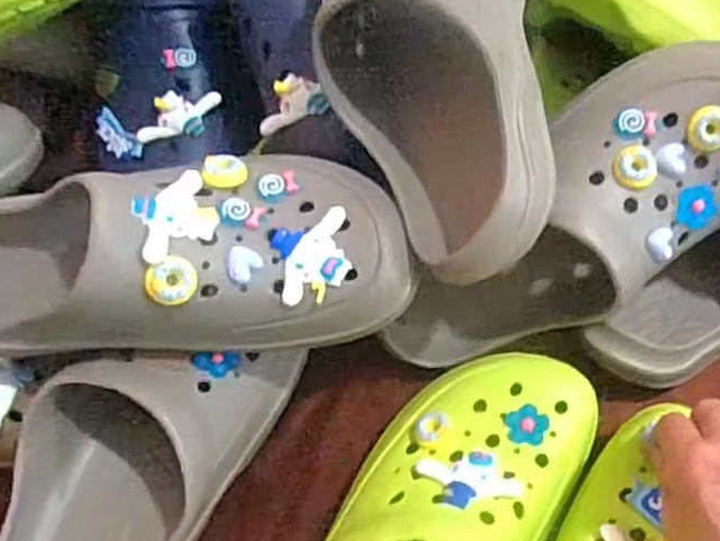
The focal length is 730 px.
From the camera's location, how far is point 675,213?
0.40 m

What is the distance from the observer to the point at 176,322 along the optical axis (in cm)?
39.6

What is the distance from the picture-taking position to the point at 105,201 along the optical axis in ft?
1.24

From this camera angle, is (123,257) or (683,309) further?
(683,309)

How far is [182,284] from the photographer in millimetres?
383

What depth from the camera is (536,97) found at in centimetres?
38.0

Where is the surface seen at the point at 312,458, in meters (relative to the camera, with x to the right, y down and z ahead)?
(-0.028, 0.122, 0.482)

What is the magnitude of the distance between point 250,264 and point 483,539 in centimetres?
18.4

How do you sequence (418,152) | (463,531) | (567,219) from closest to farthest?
1. (463,531)
2. (567,219)
3. (418,152)

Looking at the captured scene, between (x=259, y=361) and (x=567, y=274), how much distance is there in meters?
0.20

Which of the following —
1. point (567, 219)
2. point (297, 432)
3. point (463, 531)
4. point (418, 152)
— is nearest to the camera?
point (463, 531)

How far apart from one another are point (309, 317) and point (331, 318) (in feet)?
0.04

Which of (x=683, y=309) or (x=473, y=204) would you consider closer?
(x=473, y=204)

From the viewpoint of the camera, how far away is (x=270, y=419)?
0.47m

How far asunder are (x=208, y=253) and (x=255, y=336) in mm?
50

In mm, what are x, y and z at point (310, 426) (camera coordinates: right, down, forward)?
(-30, 102, 486)

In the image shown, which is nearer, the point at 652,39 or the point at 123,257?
the point at 123,257

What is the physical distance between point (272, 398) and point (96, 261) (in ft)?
0.47

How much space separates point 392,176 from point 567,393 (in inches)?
6.52

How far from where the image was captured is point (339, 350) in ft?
1.64

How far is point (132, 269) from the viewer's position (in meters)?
0.38

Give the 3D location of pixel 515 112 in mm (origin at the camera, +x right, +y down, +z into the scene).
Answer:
(79, -80, 362)

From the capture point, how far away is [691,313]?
47.4 centimetres
